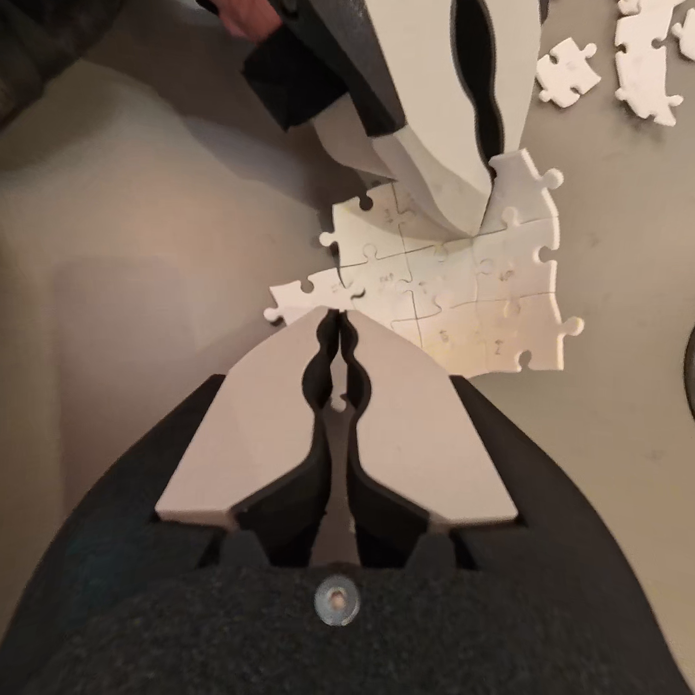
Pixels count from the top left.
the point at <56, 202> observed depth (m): 0.150
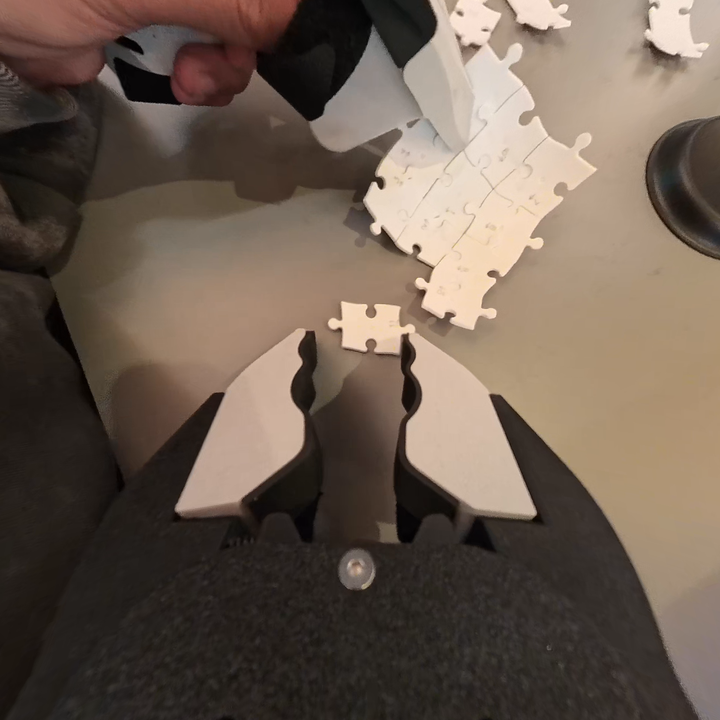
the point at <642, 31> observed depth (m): 0.193
